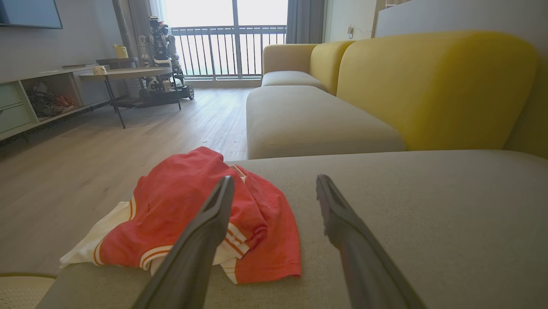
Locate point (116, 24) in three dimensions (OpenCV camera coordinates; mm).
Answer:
(-2151, -1899, 2729)

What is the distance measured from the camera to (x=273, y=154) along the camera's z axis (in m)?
0.71

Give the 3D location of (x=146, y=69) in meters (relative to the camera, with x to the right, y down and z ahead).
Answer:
(-1.318, -0.971, 2.124)

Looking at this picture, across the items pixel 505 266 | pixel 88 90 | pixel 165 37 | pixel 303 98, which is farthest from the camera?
pixel 165 37

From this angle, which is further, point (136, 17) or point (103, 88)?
point (136, 17)

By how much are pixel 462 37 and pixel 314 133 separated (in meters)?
0.52

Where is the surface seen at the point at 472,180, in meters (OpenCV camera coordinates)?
(0.387, 0.033, 0.396)

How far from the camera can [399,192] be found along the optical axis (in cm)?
36.6

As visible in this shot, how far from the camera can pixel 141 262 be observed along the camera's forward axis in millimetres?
235

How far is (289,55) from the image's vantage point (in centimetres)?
266.6

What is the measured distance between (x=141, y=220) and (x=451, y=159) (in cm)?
63.6

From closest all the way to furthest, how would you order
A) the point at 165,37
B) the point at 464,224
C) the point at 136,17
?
the point at 464,224, the point at 165,37, the point at 136,17

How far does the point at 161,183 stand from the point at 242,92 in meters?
3.10

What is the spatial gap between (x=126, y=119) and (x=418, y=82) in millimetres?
2419

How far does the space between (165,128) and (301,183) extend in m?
1.78

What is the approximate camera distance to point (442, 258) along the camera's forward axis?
25.4cm

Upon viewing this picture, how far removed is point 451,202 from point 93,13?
371.4cm

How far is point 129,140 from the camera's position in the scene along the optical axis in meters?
1.59

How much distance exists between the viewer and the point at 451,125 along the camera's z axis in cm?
67.0

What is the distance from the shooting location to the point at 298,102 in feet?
3.61

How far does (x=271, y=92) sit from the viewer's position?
1.33 meters

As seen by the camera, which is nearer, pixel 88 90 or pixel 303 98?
pixel 303 98

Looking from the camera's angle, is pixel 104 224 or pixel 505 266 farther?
pixel 104 224
